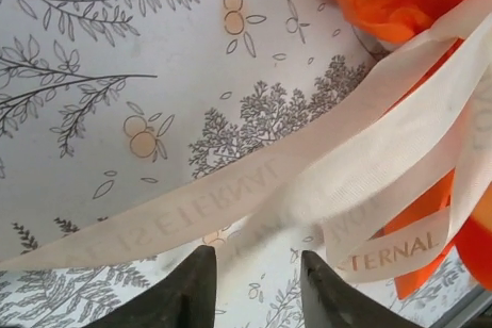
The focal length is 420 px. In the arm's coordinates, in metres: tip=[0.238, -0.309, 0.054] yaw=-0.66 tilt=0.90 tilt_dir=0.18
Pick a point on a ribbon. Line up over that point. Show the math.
Ribbon: at (364, 161)
Going straight down, the gripper lands at: (198, 230)
Error right in the image ~ 0.044 m
Error up in the image ~ 0.031 m
Image right, in the arm's axes = (cos(yaw), sin(yaw)) = (cos(-0.66), sin(-0.66)) = (0.790, -0.613)
Image up, in the arm's axes = (-sin(yaw), cos(yaw)) = (0.613, 0.790)
Move = error right * image right + error up * image up = 0.044 * (0.790, -0.613) + 0.031 * (0.613, 0.790) = (0.054, -0.002) m
Target = tip + move = (0.238, -0.309) + (0.054, -0.002) = (0.292, -0.311) m
Length of the move = sqrt(0.054**2 + (-0.002)**2) = 0.054 m
Lined up to begin with (within 0.02 m)? 0.054 >= 0.02, so no
